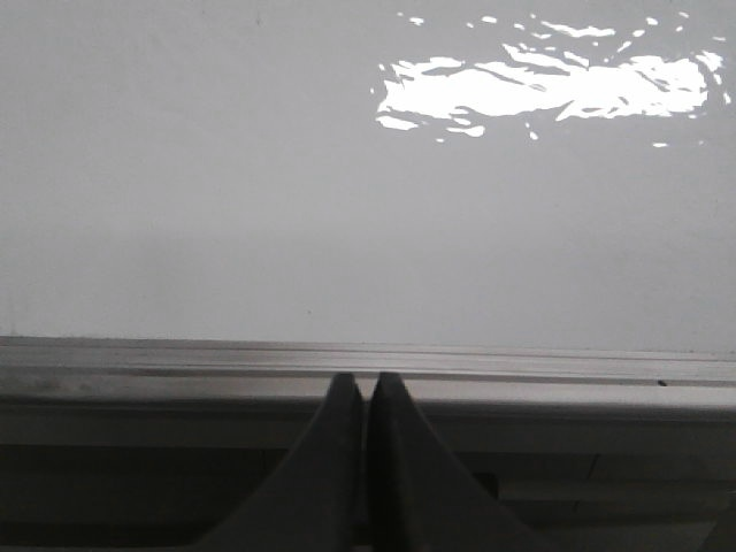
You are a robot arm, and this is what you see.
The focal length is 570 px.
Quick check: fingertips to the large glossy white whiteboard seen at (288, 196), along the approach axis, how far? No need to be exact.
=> ~0.09 meters
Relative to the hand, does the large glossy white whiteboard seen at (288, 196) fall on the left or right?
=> left
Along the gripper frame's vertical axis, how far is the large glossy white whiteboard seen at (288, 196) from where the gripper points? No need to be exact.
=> up 0.02 meters
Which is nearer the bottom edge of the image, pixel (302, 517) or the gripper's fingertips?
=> pixel (302, 517)
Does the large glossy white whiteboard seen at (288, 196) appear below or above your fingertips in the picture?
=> above
